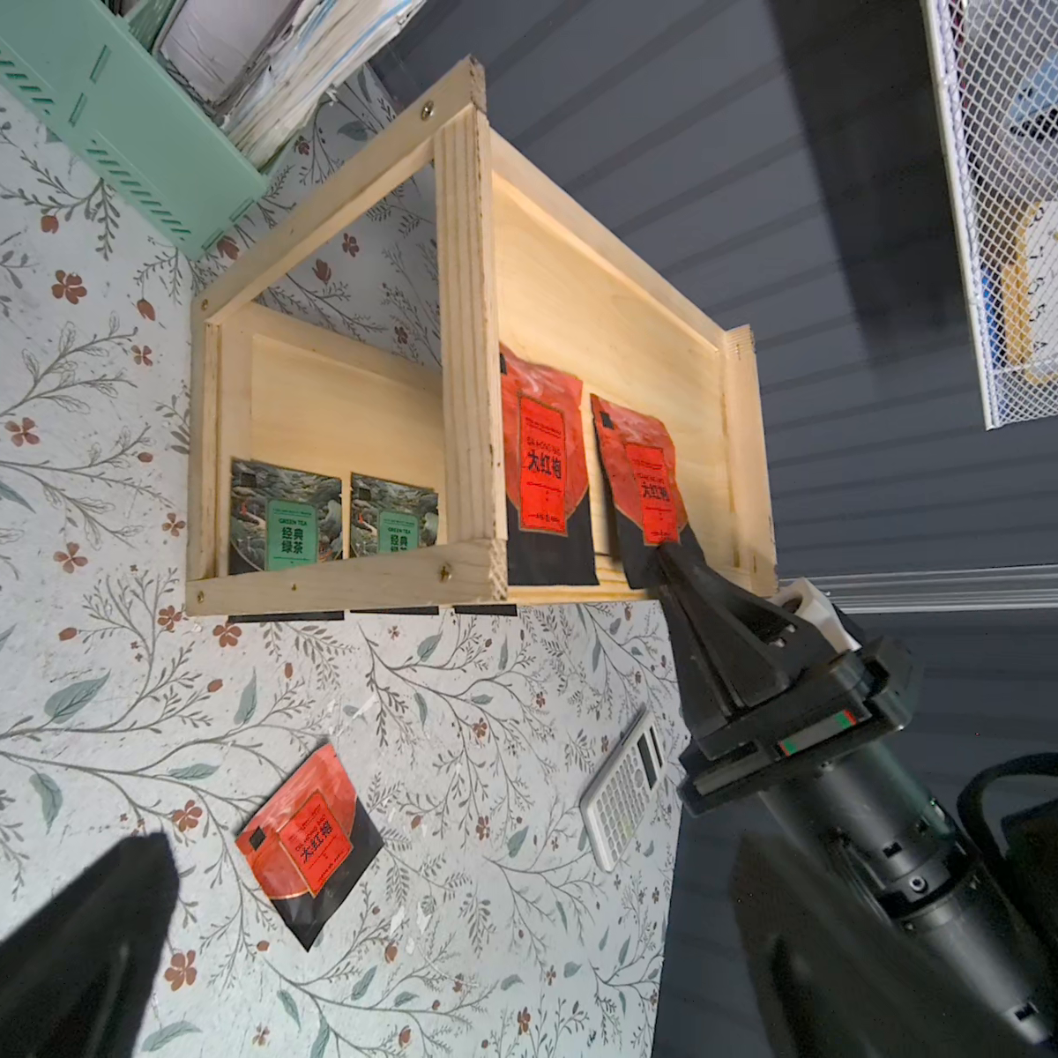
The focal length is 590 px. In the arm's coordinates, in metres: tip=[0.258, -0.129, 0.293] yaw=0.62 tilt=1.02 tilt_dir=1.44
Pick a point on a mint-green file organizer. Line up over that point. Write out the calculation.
Mint-green file organizer: at (55, 49)
Going straight down, the gripper lands at: (7, 732)
Offset right in the image ≈ -0.028 m (measured in the arm's xy plane; from this camera angle, the point appears right of the landing spot)
Offset up in the image ≈ 0.296 m
Image right, in the arm's axes = (cos(yaw), sin(yaw)) = (cos(0.62), sin(0.62)) = (0.814, 0.581)
Image up, in the arm's axes = (-sin(yaw), cos(yaw)) = (-0.581, 0.814)
Move = offset right · image right + offset up · image up = -0.028 · (0.814, 0.581) + 0.296 · (-0.581, 0.814) = (-0.195, 0.225) m
New position = tip + move = (0.258, -0.129) + (-0.195, 0.225) = (0.063, 0.096) m
Distance to move = √((-0.195)² + 0.225²) = 0.298 m
Lined up already (within 0.02 m)? 0.298 ≥ 0.02, so no
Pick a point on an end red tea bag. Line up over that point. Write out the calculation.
End red tea bag: at (309, 843)
Going straight down, the gripper lands at: (7, 732)
Offset right in the image ≈ 0.166 m
Offset up in the image ≈ -0.077 m
Image right, in the arm's axes = (cos(yaw), sin(yaw)) = (cos(0.62), sin(0.62)) = (0.814, 0.581)
Image up, in the arm's axes = (-sin(yaw), cos(yaw)) = (-0.581, 0.814)
Move = offset right · image right + offset up · image up = 0.166 · (0.814, 0.581) + (-0.077) · (-0.581, 0.814) = (0.180, 0.034) m
New position = tip + move = (0.258, -0.129) + (0.180, 0.034) = (0.438, -0.095) m
Distance to move = √(0.180² + 0.034²) = 0.183 m
Lined up already (within 0.02 m)? 0.183 ≥ 0.02, so no
